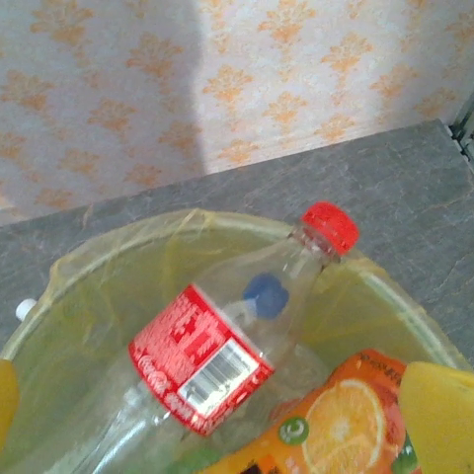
On the horizontal interval spanning the centers of the bottle at [210, 350] and the cap at [323, 216], which end, left or right, is the bottle at [210, 350] at? Answer in JSON. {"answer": "left"}
If a robot used the cap at [323, 216]'s position as its estimate of where the bottle at [210, 350] is, which way would that estimate be off in the image, left or right? Answer in JSON. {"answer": "right"}
